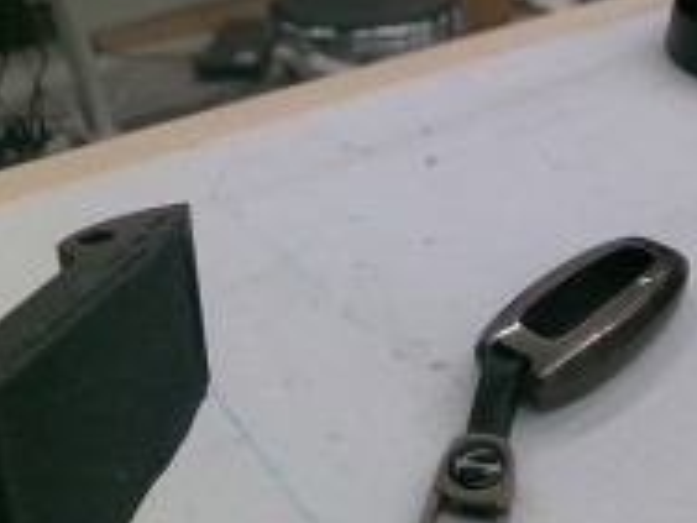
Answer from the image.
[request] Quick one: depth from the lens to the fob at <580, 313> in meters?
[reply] 0.249
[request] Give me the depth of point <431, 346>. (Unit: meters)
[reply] 0.271
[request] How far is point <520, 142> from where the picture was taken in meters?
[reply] 0.388
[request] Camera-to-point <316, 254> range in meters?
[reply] 0.327
